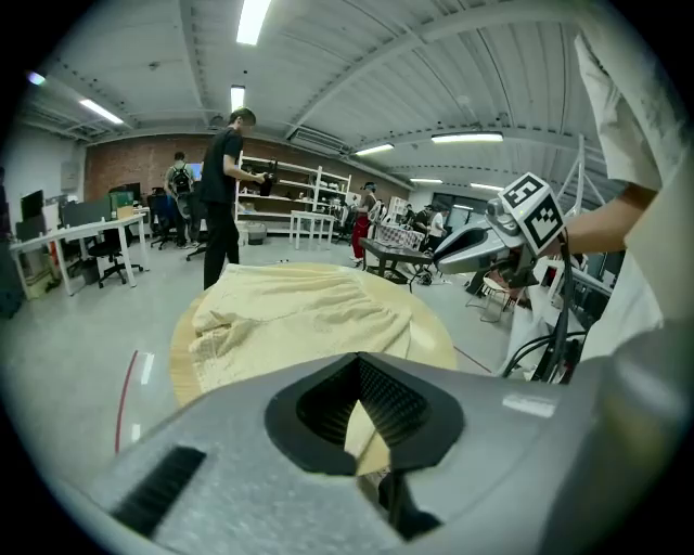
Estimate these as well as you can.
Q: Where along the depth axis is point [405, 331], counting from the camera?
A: 0.33 m
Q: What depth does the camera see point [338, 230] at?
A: 4.74 m
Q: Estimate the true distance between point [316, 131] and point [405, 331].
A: 4.45 m
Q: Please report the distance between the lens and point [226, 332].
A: 0.20 m
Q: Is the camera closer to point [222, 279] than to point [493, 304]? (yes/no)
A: yes
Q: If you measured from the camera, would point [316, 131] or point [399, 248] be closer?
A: point [399, 248]
